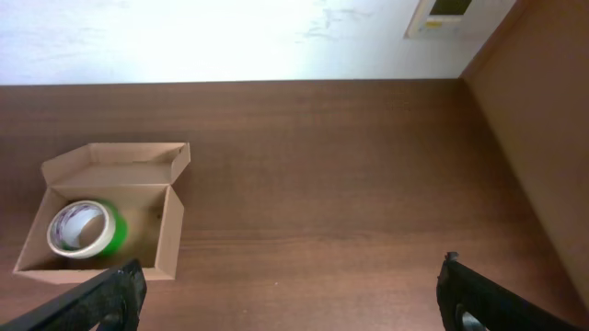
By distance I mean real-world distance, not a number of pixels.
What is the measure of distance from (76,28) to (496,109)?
95.8cm

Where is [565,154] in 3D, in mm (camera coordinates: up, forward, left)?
(20, 575, -532)

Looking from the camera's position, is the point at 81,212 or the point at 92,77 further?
the point at 92,77

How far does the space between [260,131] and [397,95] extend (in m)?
0.373

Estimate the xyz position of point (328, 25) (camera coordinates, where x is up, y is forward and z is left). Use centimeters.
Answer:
(30.4, 64.6, -7.9)

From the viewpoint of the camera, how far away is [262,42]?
26.33 inches

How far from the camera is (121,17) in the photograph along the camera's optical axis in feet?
1.912

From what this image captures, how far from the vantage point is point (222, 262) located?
1.742 feet

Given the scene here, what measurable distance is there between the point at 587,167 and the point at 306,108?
0.554 metres

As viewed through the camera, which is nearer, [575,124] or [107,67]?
[575,124]

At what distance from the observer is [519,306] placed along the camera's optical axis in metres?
0.065

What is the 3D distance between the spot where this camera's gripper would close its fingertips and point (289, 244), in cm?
47.6

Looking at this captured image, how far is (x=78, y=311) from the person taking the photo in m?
0.067

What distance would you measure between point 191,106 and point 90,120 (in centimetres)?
22.1

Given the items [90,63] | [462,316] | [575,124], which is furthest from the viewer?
[90,63]

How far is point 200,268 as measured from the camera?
524 millimetres

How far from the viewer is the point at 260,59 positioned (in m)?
0.706

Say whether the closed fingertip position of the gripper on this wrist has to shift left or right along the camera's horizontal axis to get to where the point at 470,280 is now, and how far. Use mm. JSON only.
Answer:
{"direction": "right", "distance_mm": 48}

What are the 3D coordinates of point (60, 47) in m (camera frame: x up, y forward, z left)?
(0.250, 0.627, 0.490)

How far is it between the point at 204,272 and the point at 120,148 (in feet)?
0.989

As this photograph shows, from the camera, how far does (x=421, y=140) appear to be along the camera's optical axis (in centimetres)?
70.9

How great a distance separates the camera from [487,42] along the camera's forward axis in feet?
2.376

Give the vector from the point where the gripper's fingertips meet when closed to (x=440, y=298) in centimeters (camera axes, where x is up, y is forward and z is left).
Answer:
(-0.7, -0.1, -4.7)

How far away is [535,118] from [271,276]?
639 mm

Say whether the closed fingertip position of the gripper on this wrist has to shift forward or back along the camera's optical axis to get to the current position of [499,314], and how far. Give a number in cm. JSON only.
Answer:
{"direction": "back", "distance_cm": 2.7}

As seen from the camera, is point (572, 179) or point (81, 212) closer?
point (81, 212)

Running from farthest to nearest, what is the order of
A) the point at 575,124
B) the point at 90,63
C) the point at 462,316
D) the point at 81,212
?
the point at 90,63, the point at 575,124, the point at 81,212, the point at 462,316
